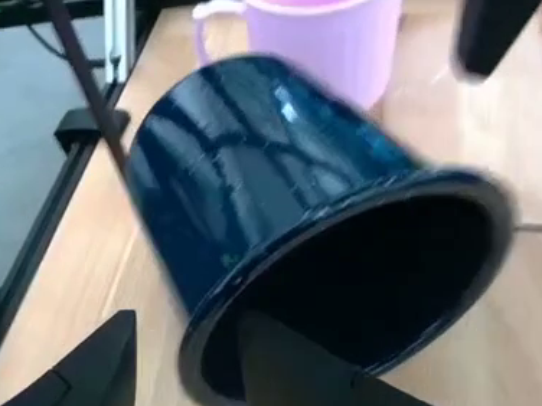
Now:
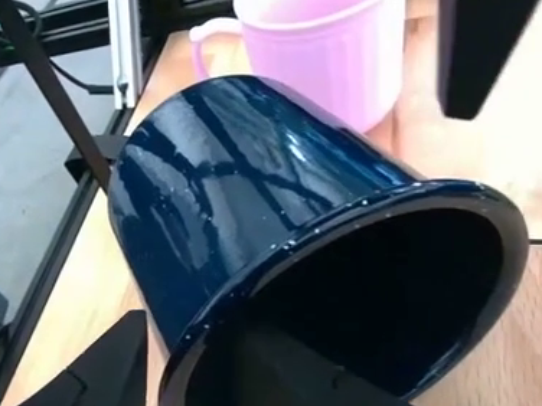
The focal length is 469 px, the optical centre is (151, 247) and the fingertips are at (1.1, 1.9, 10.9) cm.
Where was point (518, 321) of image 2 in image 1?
[495, 298]
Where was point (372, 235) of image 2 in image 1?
[379, 216]
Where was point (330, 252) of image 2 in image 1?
[344, 230]
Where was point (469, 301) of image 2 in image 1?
[456, 282]
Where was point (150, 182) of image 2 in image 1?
[170, 156]
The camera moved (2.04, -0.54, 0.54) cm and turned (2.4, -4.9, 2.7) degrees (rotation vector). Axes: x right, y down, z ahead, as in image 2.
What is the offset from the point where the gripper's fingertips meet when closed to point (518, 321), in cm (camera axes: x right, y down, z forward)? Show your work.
Same point in image 1: (495, 298)
Lens distortion: small
Corrected for the turn = (495, 298) rotated by (-2.4, 4.9, -2.7) degrees = (566, 304)
Shift in x = 566 - 518 = 48 px
Pixels from centre = 566 - 151 = 415 px
Depth = (focal length * move right - pixels from centre * move ahead) / shift = (469 * 2.04 - 415 * 0.54) / 48 = (956.76 - 224.1) / 48 = 732.66 / 48 = 15.3 cm
Right of the camera = (x - centre x) * depth / focal length = (518 - 151) * 15.3 / 469 = 12.0 cm
Down from the camera = (y - centre y) * depth / focal length = (321 - 247) * 15.3 / 469 = 2.4 cm
From the fingertips = (right, down, depth) - fingertips = (12.0, 2.4, 15.3) - (1.1, 1.9, 10.9) = (10.9, 0.5, 4.4) cm
Between the fingers? no
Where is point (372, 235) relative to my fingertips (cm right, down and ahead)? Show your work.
Same point in image 1: (379, 216)
Lens distortion: small
Corrected for the turn = (379, 216) rotated by (-2.4, 4.9, -2.7) degrees = (429, 223)
Shift in x = 429 - 372 = 57 px
Pixels from centre = 429 - 151 = 278 px
Depth = (focal length * move right - pixels from centre * move ahead) / shift = (469 * 2.04 - 278 * 0.54) / 57 = (956.76 - 150.12) / 57 = 806.64 / 57 = 14.2 cm
Right of the camera = (x - centre x) * depth / focal length = (372 - 151) * 14.2 / 469 = 6.7 cm
Down from the camera = (y - centre y) * depth / focal length = (235 - 247) * 14.2 / 469 = -0.4 cm
From the fingertips = (right, down, depth) - fingertips = (6.7, -0.4, 14.2) - (1.1, 1.9, 10.9) = (5.6, -2.3, 3.3) cm
Between the fingers? no
